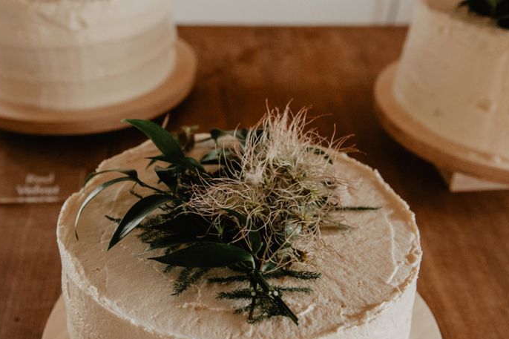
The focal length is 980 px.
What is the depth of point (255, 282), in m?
0.67
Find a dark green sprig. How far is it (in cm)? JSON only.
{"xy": [204, 233], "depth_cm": 69.7}
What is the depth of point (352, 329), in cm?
65.9
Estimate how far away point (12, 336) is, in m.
0.86
